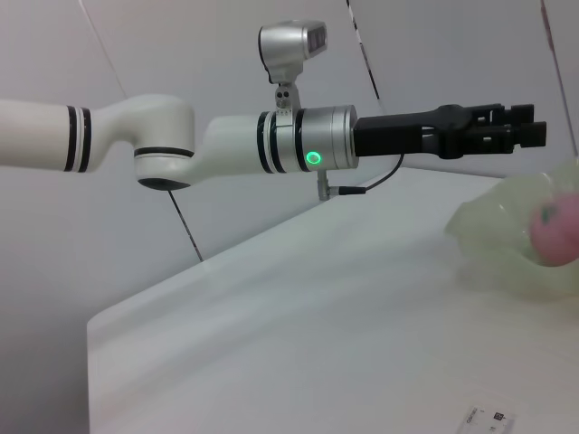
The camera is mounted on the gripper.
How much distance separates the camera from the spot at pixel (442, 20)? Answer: 29.2 inches
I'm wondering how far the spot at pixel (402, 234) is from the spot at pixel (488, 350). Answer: 11.5 inches
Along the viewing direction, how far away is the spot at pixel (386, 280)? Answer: 24.0 inches
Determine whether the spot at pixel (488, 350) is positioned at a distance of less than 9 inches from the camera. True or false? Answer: false
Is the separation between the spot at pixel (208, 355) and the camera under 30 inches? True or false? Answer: true
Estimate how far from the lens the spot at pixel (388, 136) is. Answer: 17.7 inches
